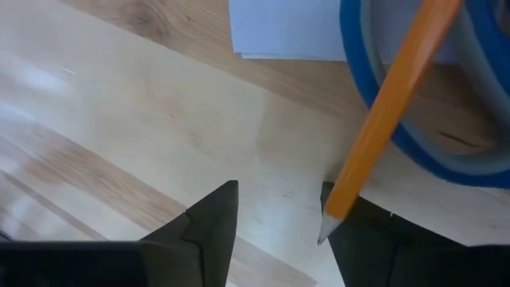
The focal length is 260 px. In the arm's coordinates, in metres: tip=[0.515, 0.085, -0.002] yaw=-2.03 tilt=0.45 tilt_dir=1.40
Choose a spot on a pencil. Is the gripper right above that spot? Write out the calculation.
Pencil: pixel (434, 17)
Going straight down, the gripper lands at: (283, 183)
Error right in the picture ~ 0.036 m
Error up in the picture ~ 0.066 m
Picture right, in the arm's axes = (cos(yaw), sin(yaw)) = (cos(-2.03), sin(-2.03)) = (-0.443, -0.896)
Picture up, in the arm's axes = (-sin(yaw), cos(yaw)) = (0.896, -0.443)
Move = error right * picture right + error up * picture up = 0.036 * (-0.443, -0.896) + 0.066 * (0.896, -0.443) = (0.043, -0.061) m
Target = tip + move = (0.515, 0.085) + (0.043, -0.061) = (0.558, 0.024) m
Distance to move = sqrt(0.043**2 + (-0.061)**2) = 0.075 m
Lined up (within 0.02 m)? 0.075 >= 0.02, so no
